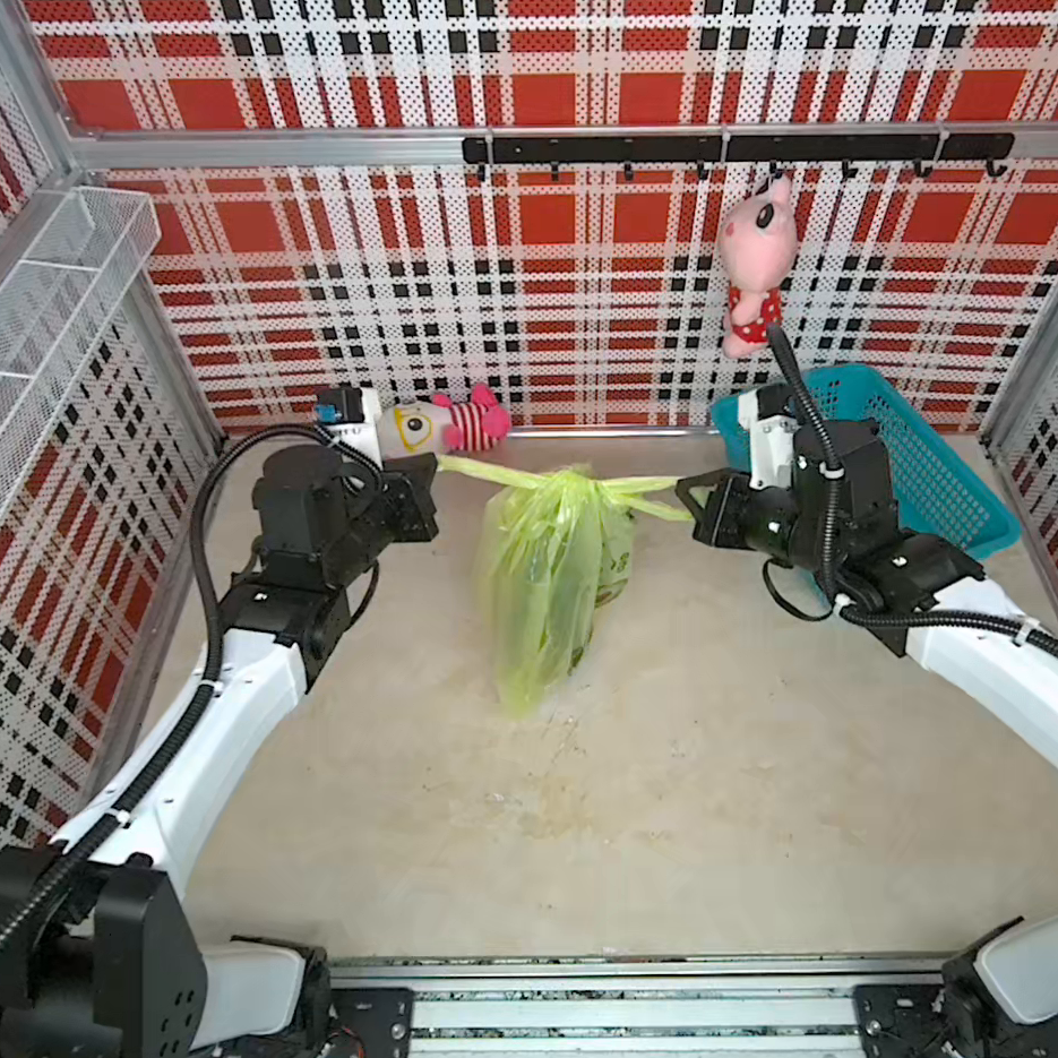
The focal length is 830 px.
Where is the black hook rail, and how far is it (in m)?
(923, 153), 0.905 m
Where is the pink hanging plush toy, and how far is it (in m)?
(757, 233), 0.929 m
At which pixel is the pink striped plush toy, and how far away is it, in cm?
(474, 428), 116.6 cm
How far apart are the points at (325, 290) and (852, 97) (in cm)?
67.4
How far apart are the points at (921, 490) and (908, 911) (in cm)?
53.3
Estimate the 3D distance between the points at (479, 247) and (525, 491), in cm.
39.7
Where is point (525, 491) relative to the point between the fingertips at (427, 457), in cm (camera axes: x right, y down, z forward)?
9.6, 3.3, 0.6
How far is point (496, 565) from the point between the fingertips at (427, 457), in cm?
12.9
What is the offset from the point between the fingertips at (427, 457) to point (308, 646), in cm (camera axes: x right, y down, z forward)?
-4.7, 15.1, -21.9
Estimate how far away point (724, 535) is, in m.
0.71
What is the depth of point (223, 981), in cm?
54.1
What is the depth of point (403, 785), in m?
0.90
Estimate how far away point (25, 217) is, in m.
0.85
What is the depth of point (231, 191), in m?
0.98
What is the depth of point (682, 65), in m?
0.86
